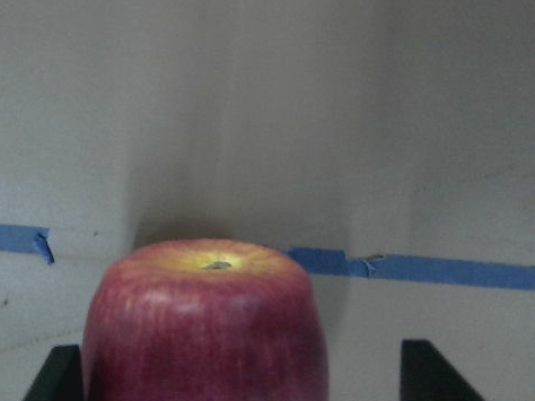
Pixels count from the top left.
> Work out how far left or right the apple seen at x=202, y=345 is from the claw.
Left by 1.1 centimetres.
> Report the depth value at the apple seen at x=202, y=345.
13.2 centimetres.
